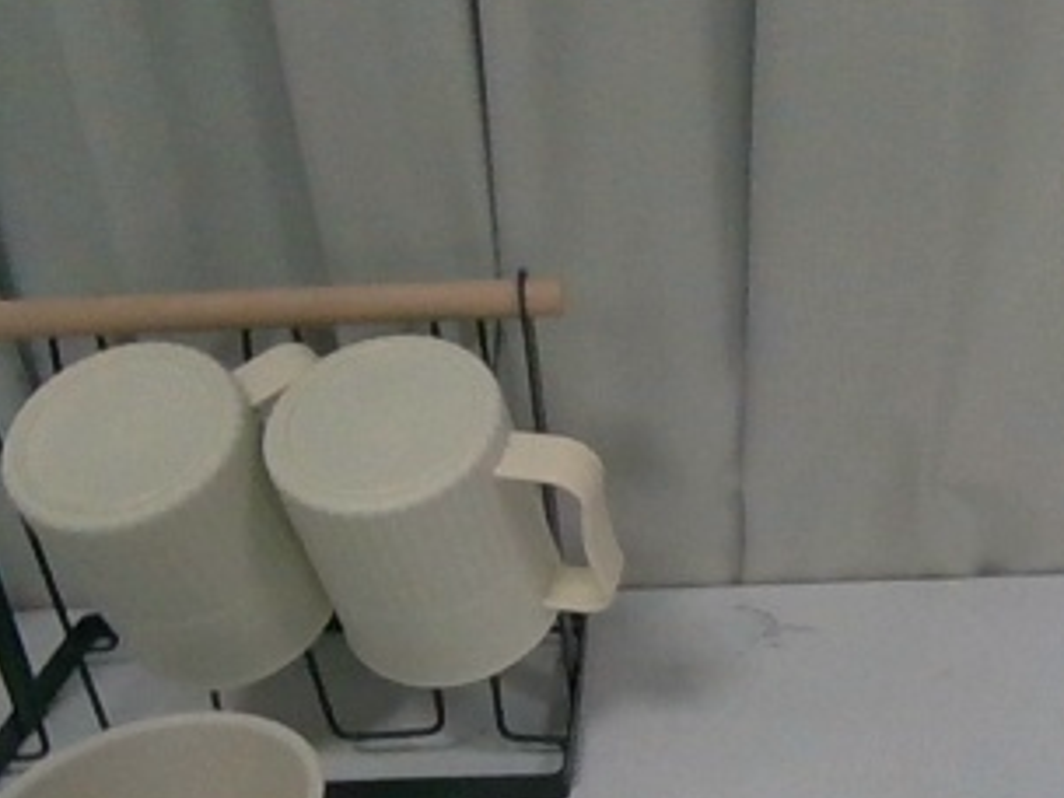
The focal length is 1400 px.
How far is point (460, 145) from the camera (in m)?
0.506
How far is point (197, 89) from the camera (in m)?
0.498
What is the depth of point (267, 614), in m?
0.462
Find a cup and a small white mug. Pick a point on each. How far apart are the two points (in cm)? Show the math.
Cup: at (400, 463), depth ≈ 41.9 cm
Small white mug: at (131, 460), depth ≈ 41.8 cm
Difference across the image ≈ 8.2 cm
Depth difference = 41.9 - 41.8 = 0.1 cm
Straight-line distance = √(difference across the image² + depth difference²) = √(8.2² + 0.1²) = 8.2 cm
